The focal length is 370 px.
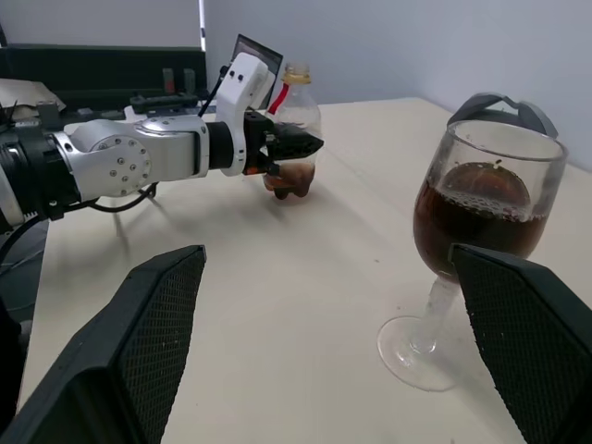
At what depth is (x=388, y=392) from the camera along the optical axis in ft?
0.91

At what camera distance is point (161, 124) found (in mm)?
351

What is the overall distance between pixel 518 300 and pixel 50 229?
1.489 ft

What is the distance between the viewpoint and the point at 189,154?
0.37 meters

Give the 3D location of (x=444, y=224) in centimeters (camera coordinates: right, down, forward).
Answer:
(8.7, 0.1, 20.9)

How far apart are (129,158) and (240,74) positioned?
0.14m

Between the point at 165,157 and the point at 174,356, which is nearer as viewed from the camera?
the point at 174,356

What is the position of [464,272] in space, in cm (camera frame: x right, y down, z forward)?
(4.6, 1.3, 9.7)

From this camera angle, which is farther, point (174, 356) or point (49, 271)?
point (49, 271)

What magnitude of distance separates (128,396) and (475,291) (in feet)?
0.27

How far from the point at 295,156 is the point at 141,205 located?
200 millimetres

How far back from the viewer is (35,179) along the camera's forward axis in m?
0.29

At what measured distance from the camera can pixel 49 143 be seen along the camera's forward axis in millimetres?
299

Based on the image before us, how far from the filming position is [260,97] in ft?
1.28

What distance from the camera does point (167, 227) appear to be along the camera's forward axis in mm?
421

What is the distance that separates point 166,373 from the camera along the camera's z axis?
2.90 inches

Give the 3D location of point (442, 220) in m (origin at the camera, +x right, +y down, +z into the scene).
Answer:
(0.086, -0.001, 0.209)

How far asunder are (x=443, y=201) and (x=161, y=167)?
0.26 metres

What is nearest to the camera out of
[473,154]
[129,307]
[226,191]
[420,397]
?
[129,307]

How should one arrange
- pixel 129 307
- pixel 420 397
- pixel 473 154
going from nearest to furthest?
pixel 129 307 < pixel 473 154 < pixel 420 397

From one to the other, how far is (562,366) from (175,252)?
82 millimetres

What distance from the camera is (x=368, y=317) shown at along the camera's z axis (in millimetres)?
335
